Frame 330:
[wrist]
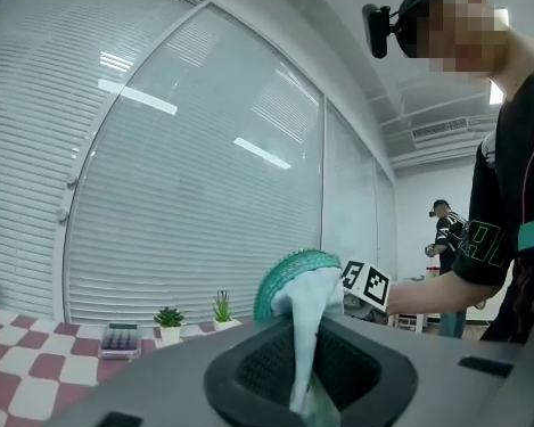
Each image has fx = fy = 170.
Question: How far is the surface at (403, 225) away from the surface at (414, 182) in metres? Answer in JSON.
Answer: {"estimate_m": 0.84}

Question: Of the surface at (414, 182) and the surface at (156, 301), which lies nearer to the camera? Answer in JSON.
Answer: {"estimate": "surface at (156, 301)"}

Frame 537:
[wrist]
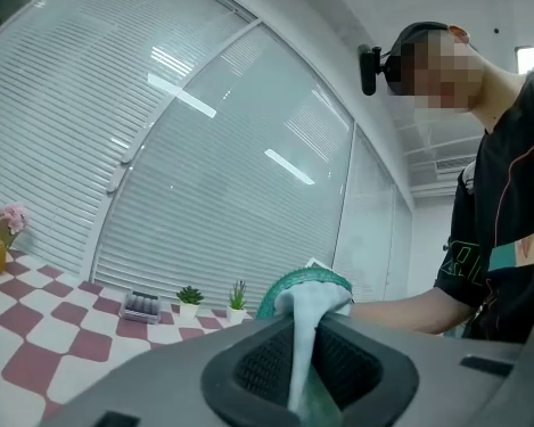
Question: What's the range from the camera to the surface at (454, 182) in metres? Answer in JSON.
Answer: {"estimate_m": 1.69}

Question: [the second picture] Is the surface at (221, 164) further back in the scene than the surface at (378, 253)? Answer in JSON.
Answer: {"estimate": false}

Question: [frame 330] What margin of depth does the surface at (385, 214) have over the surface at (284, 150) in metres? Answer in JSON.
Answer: {"estimate_m": 1.05}

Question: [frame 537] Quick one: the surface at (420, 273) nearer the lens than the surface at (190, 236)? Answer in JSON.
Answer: {"estimate": false}

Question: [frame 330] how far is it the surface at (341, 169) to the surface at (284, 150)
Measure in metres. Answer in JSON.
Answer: {"estimate_m": 0.64}

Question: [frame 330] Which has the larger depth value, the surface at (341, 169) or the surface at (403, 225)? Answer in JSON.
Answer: {"estimate": "surface at (403, 225)"}

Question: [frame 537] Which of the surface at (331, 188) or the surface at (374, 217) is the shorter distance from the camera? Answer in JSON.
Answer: {"estimate": "surface at (331, 188)"}

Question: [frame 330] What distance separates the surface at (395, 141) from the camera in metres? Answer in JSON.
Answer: {"estimate_m": 2.44}

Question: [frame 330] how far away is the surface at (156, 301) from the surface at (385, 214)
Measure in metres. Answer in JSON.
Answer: {"estimate_m": 2.42}

